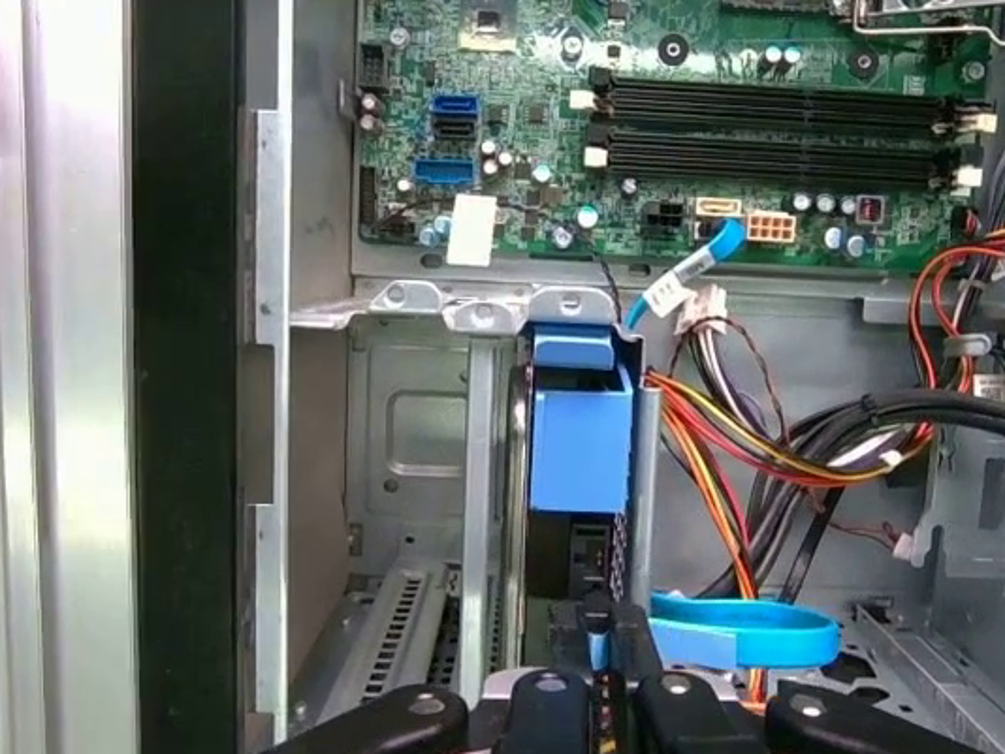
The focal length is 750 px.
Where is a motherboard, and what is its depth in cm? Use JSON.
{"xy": [633, 64], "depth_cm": 28.4}
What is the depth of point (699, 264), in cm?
24.4
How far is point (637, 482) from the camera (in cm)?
16.9
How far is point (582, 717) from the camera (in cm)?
9.9
